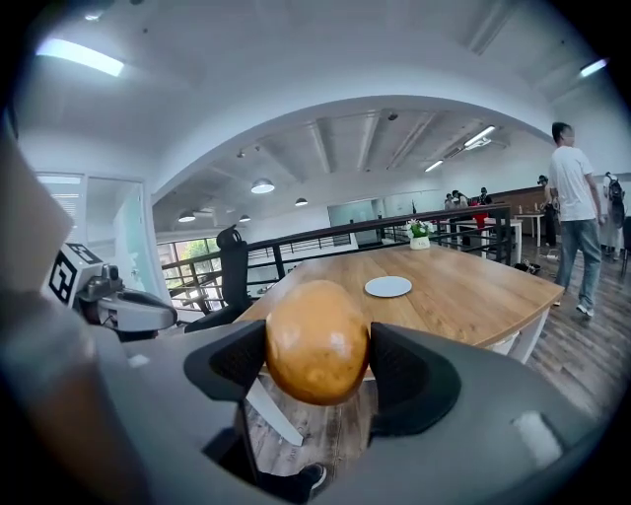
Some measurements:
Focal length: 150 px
1. Is the surface at (439, 182) nearer the camera than the surface at (296, 326) is?
No
2. Could you tell me how far apart the surface at (296, 326) and the surface at (291, 203) really are? Roughly is fine.
7.2 m
3. dist the surface at (299, 247) to the surface at (240, 166)? Roughly is fine.
4.3 m
4. Along the viewing direction, how far away is the surface at (291, 203)? Roughly is fine.
6.8 m
5. Given the surface at (356, 135) and the surface at (345, 187), return the one closer to the camera.
The surface at (356, 135)
6. Estimate the camera's range to the surface at (299, 247). Roughly is fine.
7.2 m
7. Camera distance of the surface at (240, 166)? Roughly is fine.
4.2 m
